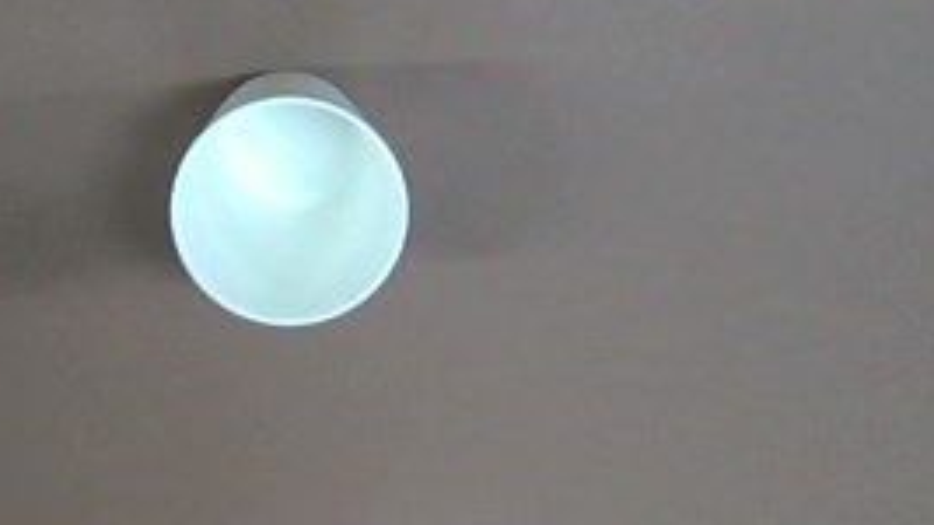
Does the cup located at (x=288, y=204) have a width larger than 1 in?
Yes.
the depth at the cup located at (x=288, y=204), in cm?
Around 48.2 cm.
